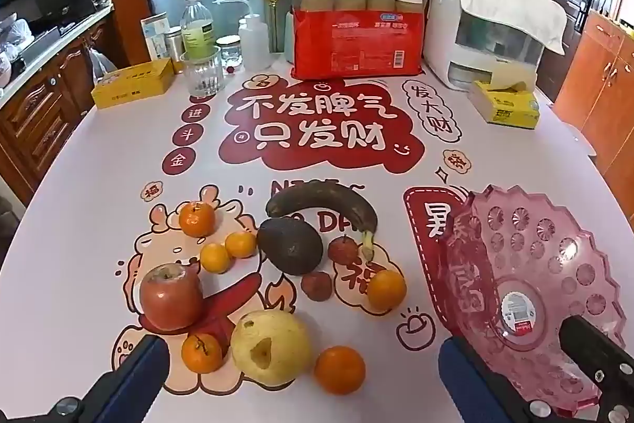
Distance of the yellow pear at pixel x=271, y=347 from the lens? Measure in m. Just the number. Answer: 0.256
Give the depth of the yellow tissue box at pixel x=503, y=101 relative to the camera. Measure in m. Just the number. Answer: 0.486
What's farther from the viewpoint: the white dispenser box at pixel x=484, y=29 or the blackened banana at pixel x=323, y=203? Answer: white dispenser box
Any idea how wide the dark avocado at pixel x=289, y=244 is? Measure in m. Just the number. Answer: 0.074
